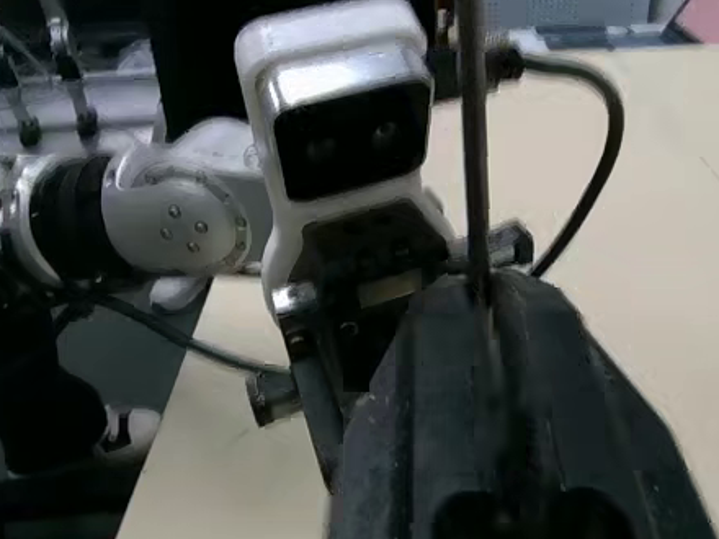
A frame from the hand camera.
**Work out whether the surface at (232, 441) or the surface at (298, 59) is the more distant one.**
The surface at (232, 441).

**Compare the depth of the surface at (422, 110) and the surface at (683, 20); which is closer to the camera?**
The surface at (422, 110).

**Estimate the distance between the camera and the surface at (330, 30).**
5.9 inches.

**What depth would a depth sensor at the camera report for the surface at (154, 227)?**
10.4 inches.

